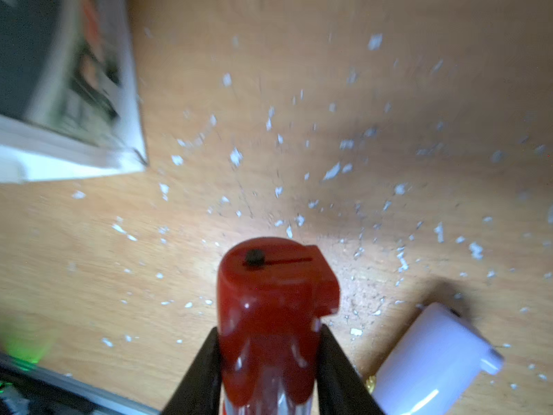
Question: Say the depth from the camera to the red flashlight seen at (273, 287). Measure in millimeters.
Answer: Approx. 67 mm

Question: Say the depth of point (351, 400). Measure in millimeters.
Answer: Approx. 64 mm

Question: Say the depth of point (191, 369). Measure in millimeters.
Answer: Approx. 71 mm

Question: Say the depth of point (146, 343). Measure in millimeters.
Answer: Approx. 210 mm

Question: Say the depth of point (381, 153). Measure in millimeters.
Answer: Approx. 164 mm

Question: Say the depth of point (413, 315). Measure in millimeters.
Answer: Approx. 174 mm

